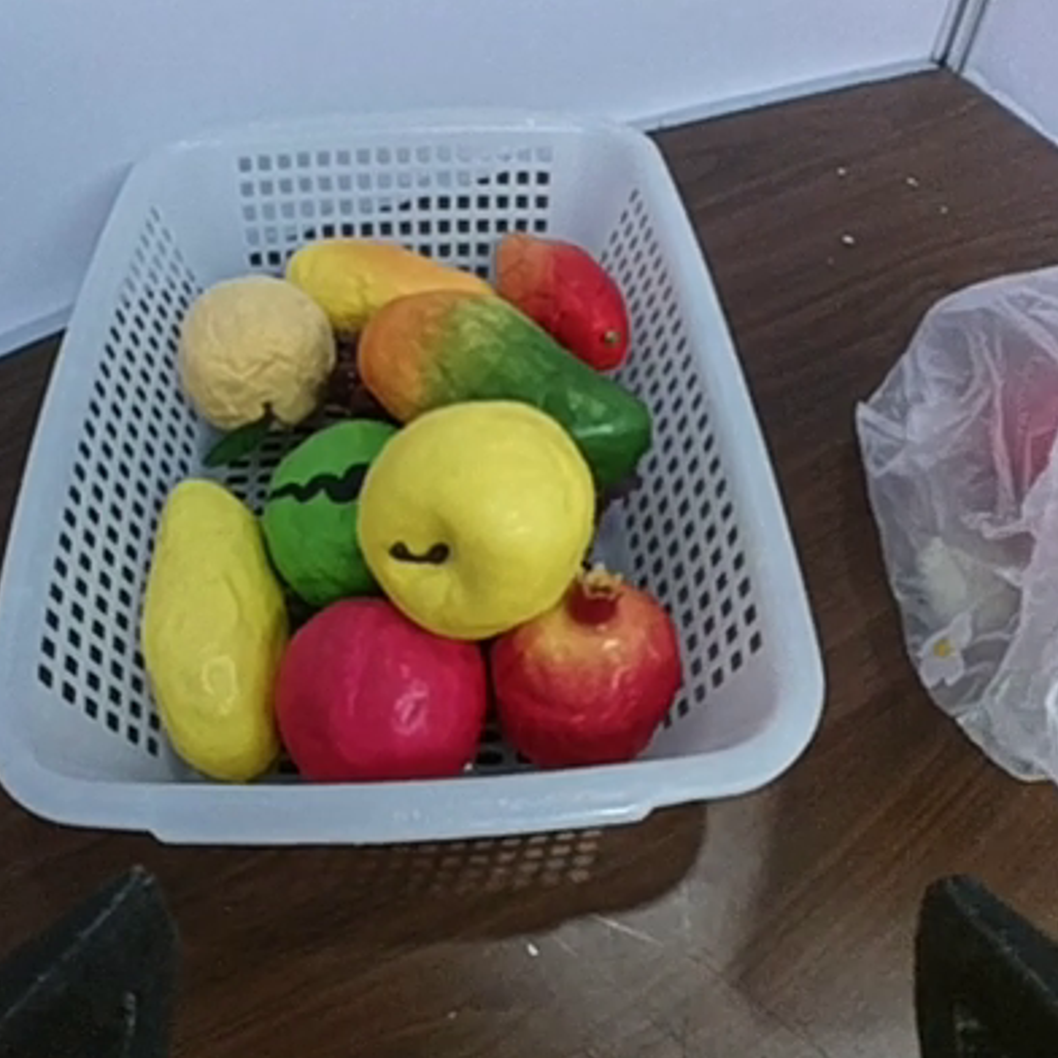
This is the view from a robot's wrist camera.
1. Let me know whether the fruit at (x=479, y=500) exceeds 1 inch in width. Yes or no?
yes
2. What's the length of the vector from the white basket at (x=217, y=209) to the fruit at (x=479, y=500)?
10.9 inches
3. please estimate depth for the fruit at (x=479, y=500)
10.4 inches
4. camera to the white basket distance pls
17.5 inches
